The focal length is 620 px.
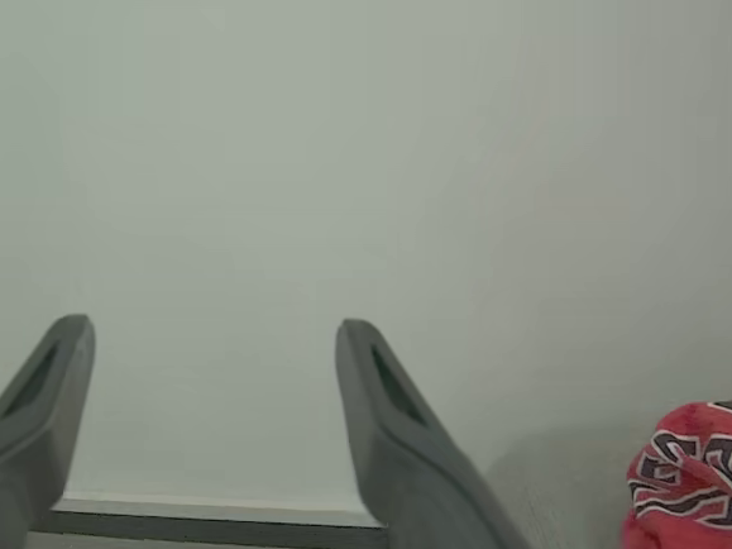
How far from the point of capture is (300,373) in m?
0.721

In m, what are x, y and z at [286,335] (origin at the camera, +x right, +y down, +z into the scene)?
(-0.093, 0.070, 0.705)

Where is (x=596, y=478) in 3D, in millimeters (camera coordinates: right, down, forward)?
(143, 131, 430)

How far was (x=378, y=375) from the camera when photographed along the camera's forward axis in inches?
3.82

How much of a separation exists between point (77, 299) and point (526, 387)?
52.3cm

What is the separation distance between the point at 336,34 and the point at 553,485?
43.3 cm

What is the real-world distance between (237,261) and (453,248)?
22.9cm

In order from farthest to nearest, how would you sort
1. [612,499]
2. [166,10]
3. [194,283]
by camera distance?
1. [194,283]
2. [166,10]
3. [612,499]

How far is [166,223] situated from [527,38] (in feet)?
1.305

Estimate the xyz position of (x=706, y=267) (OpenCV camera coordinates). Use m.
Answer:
(0.333, -0.006, 0.702)

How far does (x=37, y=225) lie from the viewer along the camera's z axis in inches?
25.38

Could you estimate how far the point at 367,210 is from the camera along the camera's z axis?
664mm

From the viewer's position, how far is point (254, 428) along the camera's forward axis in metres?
0.742

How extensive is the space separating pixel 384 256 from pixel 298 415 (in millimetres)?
221

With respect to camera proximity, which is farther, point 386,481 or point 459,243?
point 459,243

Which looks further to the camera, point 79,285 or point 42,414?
point 79,285

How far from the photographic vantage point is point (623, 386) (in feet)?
2.444

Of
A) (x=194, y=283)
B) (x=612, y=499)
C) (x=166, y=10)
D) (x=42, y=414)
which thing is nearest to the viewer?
(x=42, y=414)

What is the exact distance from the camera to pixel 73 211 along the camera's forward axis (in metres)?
0.643

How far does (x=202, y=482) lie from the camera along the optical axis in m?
0.766

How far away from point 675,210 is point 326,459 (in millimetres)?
457

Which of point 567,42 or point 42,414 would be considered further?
point 567,42

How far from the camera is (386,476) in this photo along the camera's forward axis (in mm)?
85
